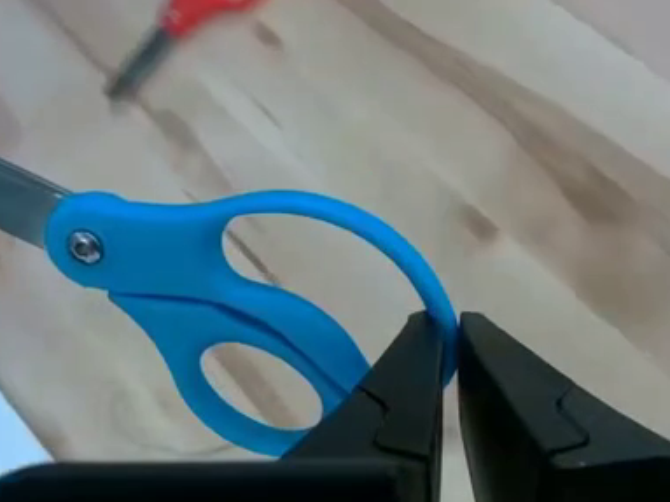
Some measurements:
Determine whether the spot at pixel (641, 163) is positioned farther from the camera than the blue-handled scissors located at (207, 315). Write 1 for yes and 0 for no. 1
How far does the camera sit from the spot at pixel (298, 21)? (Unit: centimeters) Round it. roughly 29 cm
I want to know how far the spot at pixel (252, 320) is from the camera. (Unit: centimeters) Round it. roughly 12 cm
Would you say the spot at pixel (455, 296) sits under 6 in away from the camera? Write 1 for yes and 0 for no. 0
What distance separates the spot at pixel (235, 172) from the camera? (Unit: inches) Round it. roughly 11 in
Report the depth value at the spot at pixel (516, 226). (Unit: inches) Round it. roughly 9 in
